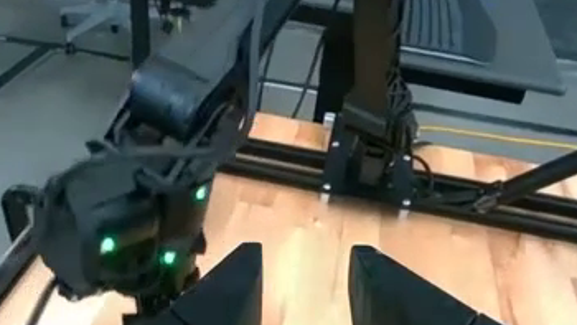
Prompt: Are the camera and point (104,25) separated by more than 140 cm?
Response: Yes

Prompt: Which has the lower depth value, point (84,182) or point (323,89)?
Response: point (84,182)

Prompt: Which one is farther, camera-wise: point (185,248) or point (7,307)?
Response: point (7,307)

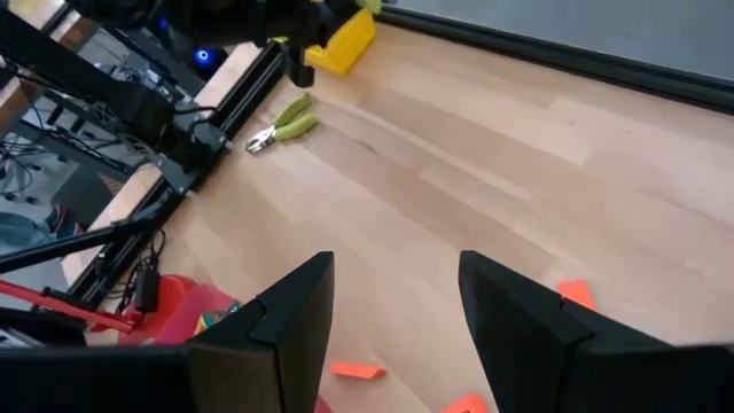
Prompt: Are the camera and point (161,376) separated by more than 8 cm?
Response: No

Prompt: Which has the lower depth value, point (289,314) or point (352,235)?
Response: point (289,314)

Prompt: Which one is farther, camera-wise: point (372,45) or point (633,73)?
Response: point (372,45)

